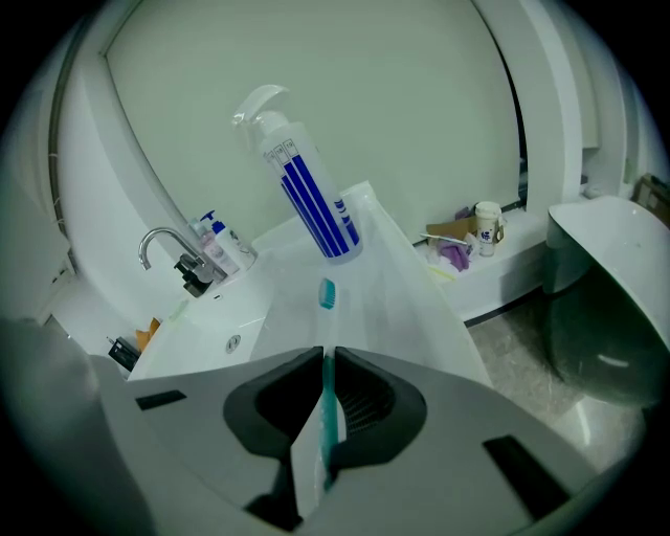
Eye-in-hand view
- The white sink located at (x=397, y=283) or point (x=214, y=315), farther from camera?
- Looks like point (x=214, y=315).
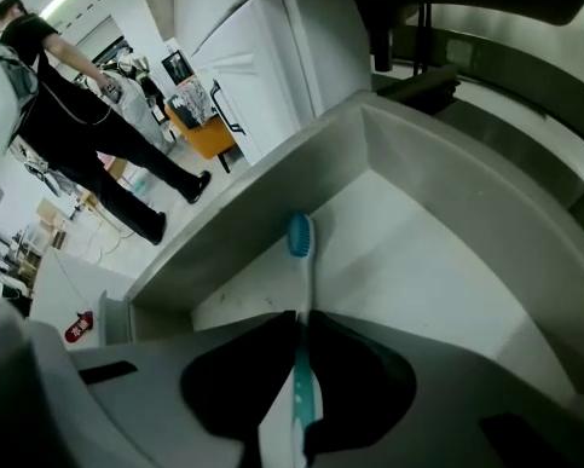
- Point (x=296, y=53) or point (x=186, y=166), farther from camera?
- Looks like point (x=186, y=166).
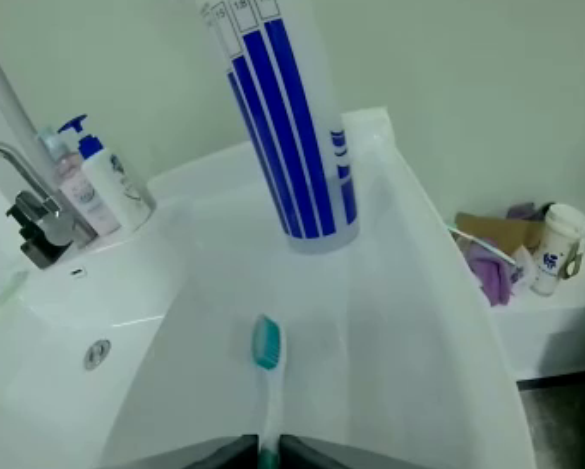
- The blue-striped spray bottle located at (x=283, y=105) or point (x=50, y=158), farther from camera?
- Looks like point (x=50, y=158).
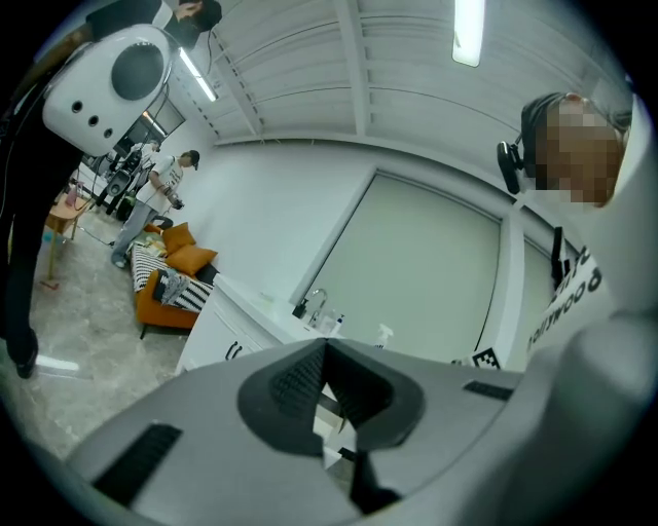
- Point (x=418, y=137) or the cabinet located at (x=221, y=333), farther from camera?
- Looks like point (x=418, y=137).
